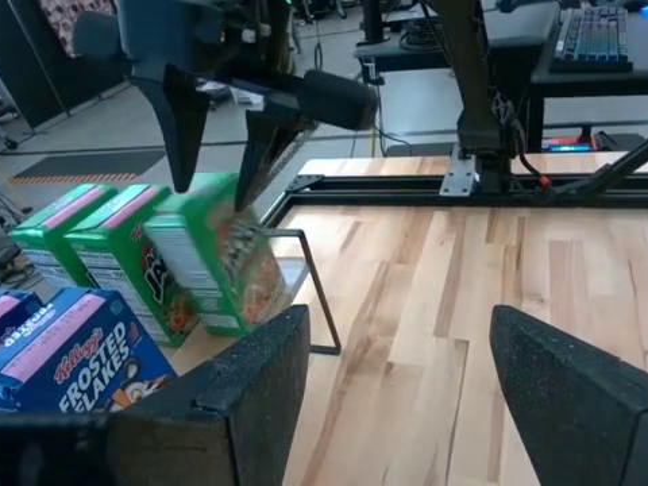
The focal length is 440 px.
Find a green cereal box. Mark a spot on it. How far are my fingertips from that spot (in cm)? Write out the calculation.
Where the fingertips would meet: at (402, 323), depth ≈ 11.0 cm
Green cereal box: at (107, 238), depth ≈ 30.4 cm
Ahead = object depth − fingertip depth = 30.4 − 11.0 = 19.4 cm
Right of the fingertips ≈ -18.8 cm
Down from the fingertips ≈ -2.5 cm
Straight-line distance = √(ahead² + right² + down²) = √(19.4² + (-18.8)² + (-2.5)²) = 27.1 cm
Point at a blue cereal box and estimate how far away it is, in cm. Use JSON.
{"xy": [80, 362], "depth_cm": 22.5}
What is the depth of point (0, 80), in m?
4.47
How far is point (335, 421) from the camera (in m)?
0.45
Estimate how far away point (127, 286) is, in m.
0.33
